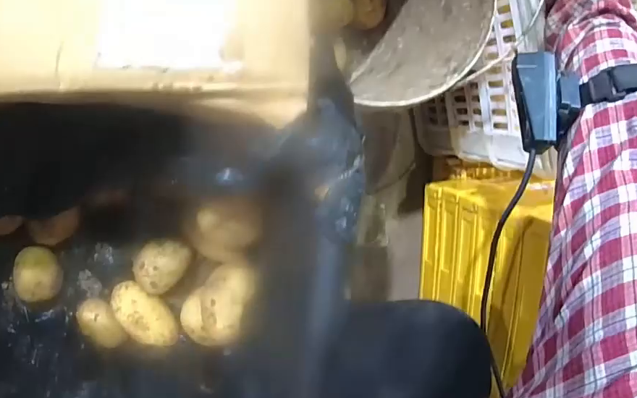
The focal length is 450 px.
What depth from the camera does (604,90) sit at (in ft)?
0.83

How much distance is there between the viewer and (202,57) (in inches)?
9.44

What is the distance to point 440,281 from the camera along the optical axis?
0.58 m

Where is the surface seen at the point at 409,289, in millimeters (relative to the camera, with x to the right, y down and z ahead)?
(151, 151, 721)

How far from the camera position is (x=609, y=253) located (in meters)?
0.20

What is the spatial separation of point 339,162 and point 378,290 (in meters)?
0.46

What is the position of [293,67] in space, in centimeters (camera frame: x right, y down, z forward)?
(-1.5, -8.0, 26.4)

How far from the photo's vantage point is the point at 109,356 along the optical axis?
0.48m

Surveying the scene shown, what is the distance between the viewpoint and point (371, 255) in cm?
67.8

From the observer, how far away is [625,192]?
0.21 meters

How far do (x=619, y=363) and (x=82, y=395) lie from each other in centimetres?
51.4

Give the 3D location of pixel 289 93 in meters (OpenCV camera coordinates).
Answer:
(-0.018, -0.064, 0.266)

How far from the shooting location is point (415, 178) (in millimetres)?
700

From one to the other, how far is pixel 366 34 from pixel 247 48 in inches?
15.37

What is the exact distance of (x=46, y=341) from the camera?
0.50 m
